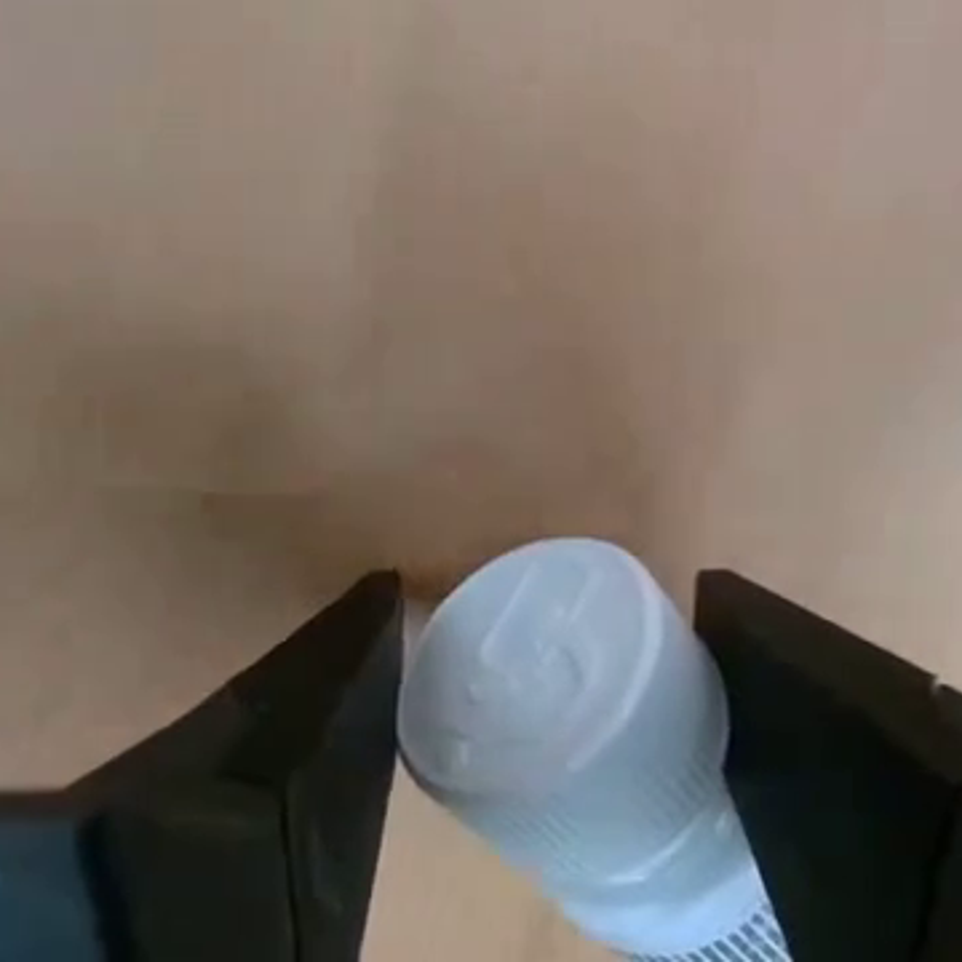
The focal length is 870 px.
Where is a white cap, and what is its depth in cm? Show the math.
Position in the image: (559, 709)
Endpoints: (441, 801), (725, 735)
Apparent size = √((725 - 441)² + (801 - 735)²) = 292 px
Physical size ≈ 3.0 cm
Depth = focal length · physical size / apparent size = 870 · 3.0 / 292 = 8.9 cm
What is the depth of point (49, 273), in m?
0.081
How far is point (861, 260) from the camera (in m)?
0.101
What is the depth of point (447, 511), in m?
0.104
